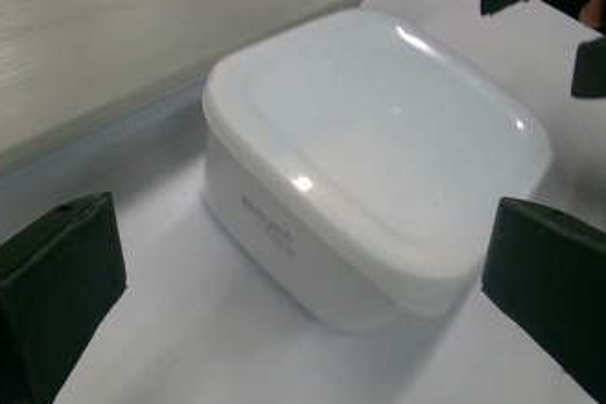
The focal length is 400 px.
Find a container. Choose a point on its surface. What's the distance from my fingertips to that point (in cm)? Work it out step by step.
Where the fingertips would meet: at (312, 228), depth ≈ 11.2 cm
Container: at (365, 174), depth ≈ 13.9 cm
Ahead = object depth - fingertip depth = 13.9 - 11.2 = 2.7 cm
Right of the fingertips ≈ 2.1 cm
Down from the fingertips ≈ -1.8 cm
Distance = √(ahead² + right² + down²) = √(2.7² + 2.1² + (-1.8)²) = 3.9 cm
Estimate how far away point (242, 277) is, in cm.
17.3
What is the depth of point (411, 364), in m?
0.169
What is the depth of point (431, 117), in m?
0.162
